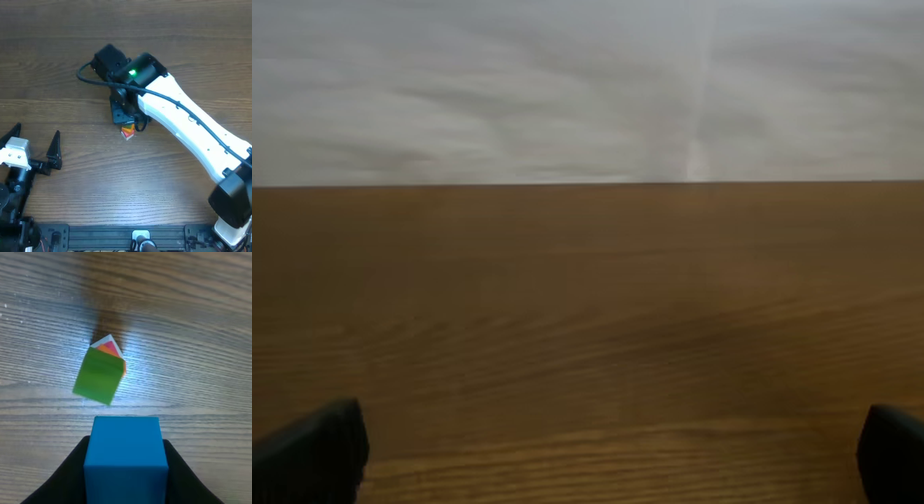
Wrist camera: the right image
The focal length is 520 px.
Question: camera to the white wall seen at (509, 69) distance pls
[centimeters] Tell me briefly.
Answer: Looks like 56 cm.

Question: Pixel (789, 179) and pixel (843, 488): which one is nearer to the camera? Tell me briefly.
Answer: Pixel (843, 488) is closest.

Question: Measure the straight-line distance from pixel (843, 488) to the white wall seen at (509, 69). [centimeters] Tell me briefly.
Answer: approx 49 cm

